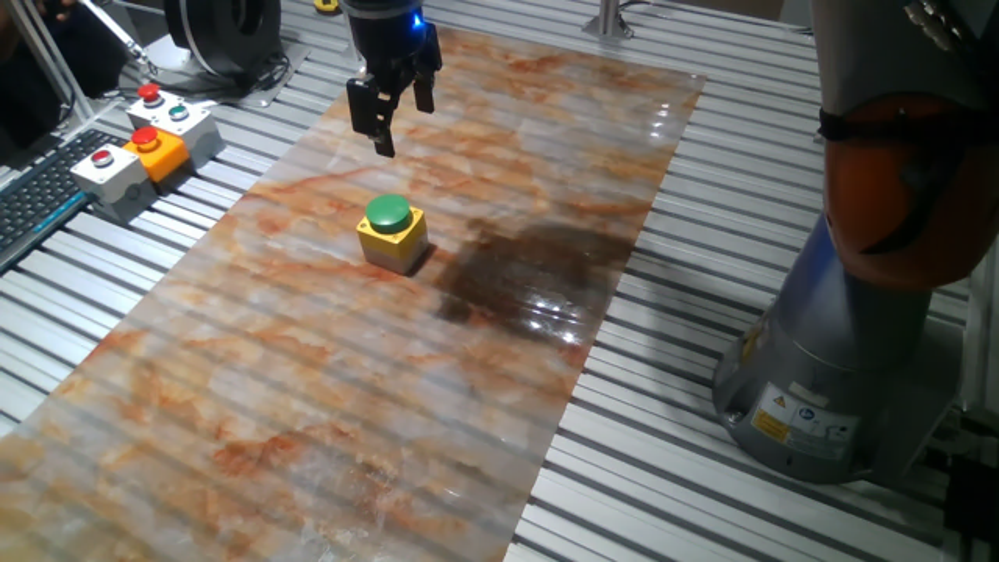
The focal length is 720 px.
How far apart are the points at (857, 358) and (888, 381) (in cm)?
3.2
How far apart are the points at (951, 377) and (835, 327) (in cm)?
11.5
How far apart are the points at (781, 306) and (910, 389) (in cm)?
13.0
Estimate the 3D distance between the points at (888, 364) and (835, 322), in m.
0.055
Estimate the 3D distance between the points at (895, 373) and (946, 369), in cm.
5.2
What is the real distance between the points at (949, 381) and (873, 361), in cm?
8.9
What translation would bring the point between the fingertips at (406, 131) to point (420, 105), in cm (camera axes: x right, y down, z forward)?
1.4, -3.6, 2.1
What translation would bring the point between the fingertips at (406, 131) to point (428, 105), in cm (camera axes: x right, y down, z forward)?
2.3, -3.4, 1.6
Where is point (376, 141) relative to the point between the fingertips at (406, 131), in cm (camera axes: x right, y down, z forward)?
-2.5, 2.1, -5.2
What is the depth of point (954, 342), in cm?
62.9
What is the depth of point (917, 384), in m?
0.628
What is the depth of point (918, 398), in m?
0.639
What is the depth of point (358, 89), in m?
0.709
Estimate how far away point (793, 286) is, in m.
0.683
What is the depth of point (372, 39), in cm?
69.7
